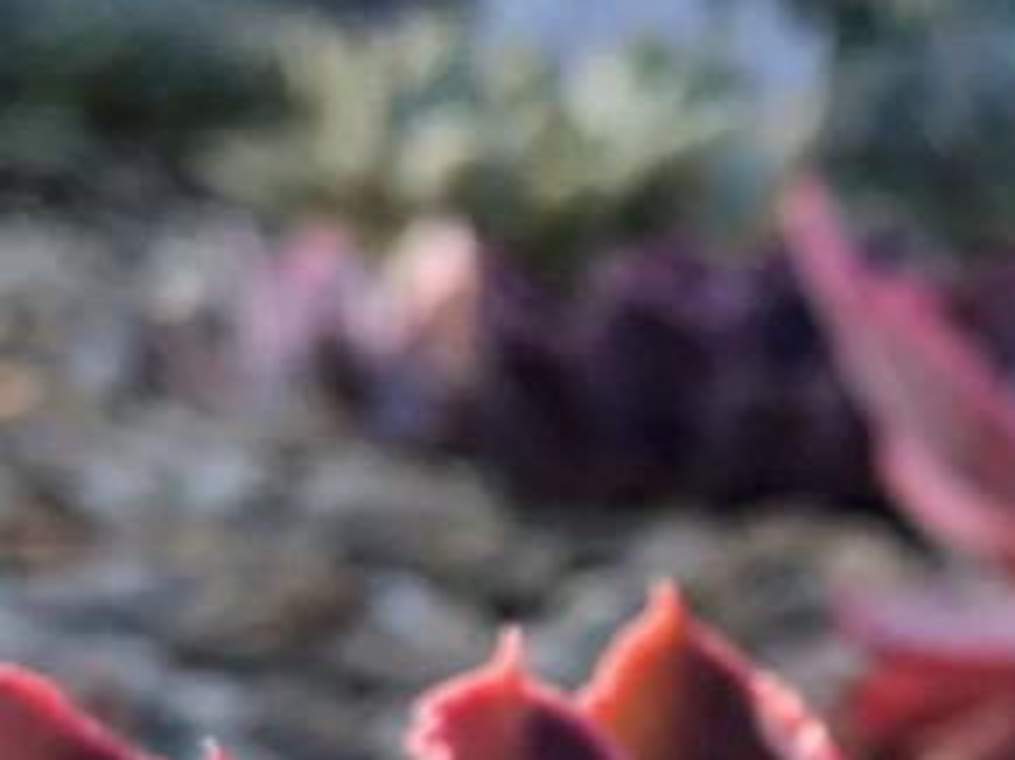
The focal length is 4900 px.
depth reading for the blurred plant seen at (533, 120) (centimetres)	137
